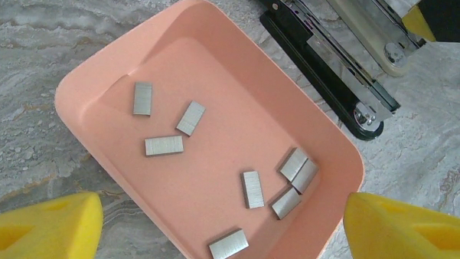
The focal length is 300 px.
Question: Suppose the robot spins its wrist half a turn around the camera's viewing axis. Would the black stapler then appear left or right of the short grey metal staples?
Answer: left

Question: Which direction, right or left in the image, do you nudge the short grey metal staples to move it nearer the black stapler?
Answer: right

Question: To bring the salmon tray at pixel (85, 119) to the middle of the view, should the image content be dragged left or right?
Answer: right

